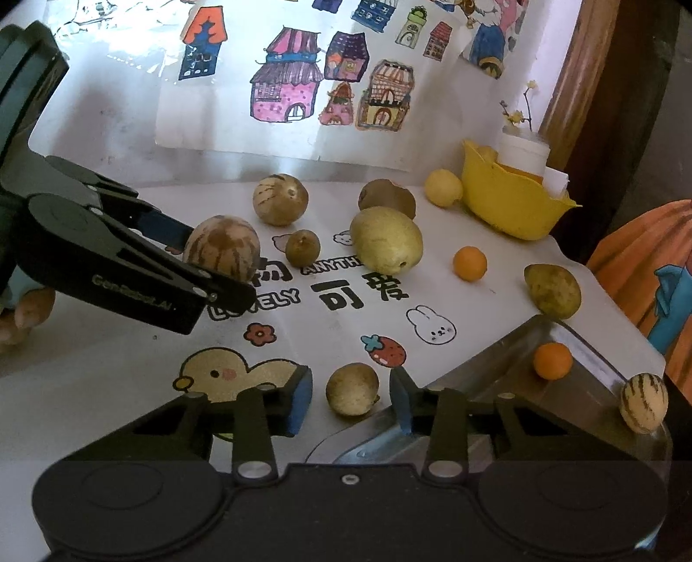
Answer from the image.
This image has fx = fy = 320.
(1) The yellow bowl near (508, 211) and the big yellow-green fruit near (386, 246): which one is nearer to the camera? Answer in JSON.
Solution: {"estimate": "big yellow-green fruit"}
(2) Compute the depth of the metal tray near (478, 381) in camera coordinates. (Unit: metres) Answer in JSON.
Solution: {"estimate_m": 0.191}
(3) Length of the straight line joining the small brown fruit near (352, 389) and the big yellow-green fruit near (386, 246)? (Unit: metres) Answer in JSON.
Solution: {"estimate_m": 0.127}
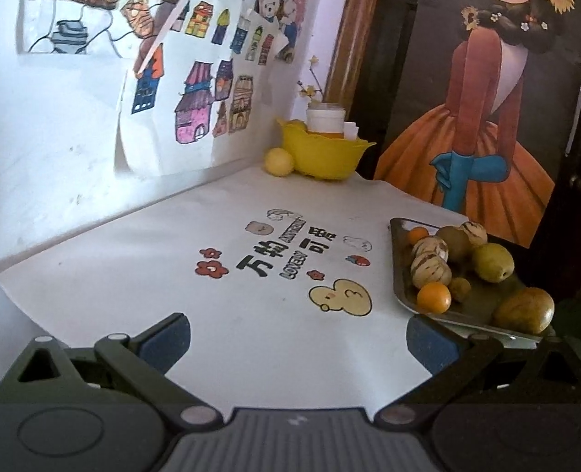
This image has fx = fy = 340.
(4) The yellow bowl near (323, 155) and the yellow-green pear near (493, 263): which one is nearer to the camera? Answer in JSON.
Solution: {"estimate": "yellow-green pear"}
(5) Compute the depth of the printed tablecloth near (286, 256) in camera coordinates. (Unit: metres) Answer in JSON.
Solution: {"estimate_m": 0.370}
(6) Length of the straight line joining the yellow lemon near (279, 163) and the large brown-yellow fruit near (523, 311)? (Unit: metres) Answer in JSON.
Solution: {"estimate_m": 0.502}
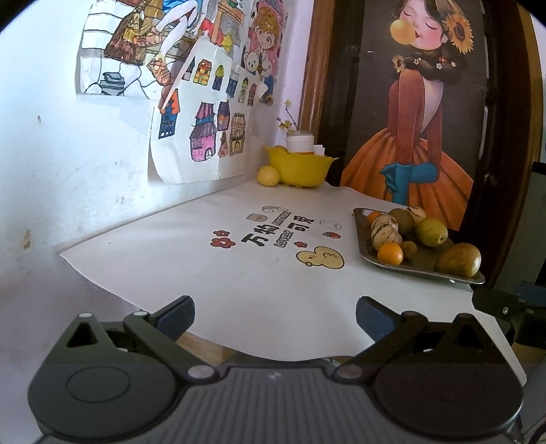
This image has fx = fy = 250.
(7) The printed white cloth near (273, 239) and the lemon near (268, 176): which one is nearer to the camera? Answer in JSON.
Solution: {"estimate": "printed white cloth"}
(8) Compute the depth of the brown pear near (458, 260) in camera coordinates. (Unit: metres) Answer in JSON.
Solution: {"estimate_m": 0.275}
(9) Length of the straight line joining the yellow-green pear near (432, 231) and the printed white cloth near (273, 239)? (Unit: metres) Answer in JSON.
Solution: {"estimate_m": 0.282}
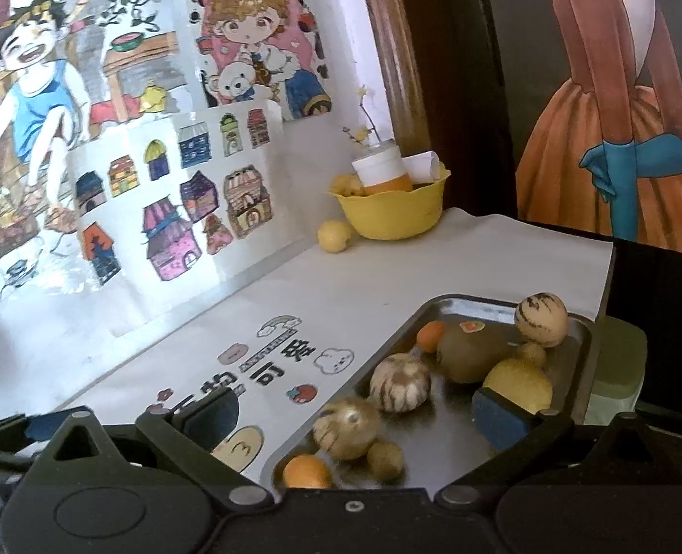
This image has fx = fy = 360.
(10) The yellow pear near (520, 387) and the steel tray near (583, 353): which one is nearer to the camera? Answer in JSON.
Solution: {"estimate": "yellow pear"}
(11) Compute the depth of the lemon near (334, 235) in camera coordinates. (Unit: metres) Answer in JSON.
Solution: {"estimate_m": 0.602}
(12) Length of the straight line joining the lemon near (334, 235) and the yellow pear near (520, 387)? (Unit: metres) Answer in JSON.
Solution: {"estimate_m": 0.428}
